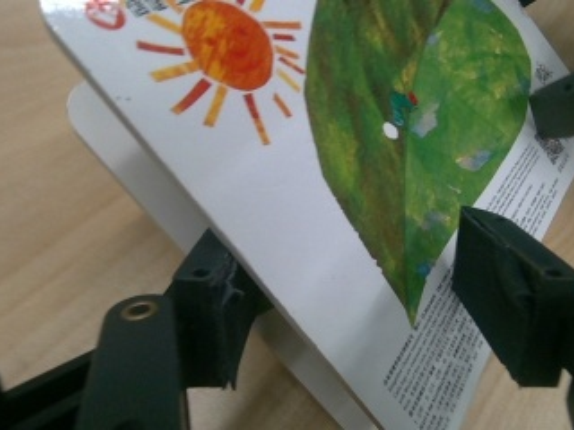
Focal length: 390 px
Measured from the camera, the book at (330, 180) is 88 mm away.
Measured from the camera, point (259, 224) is 78 mm away.
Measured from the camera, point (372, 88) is 117 mm away.
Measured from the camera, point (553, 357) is 66 mm away.
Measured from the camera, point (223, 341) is 70 mm away.
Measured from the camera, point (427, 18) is 138 mm away.
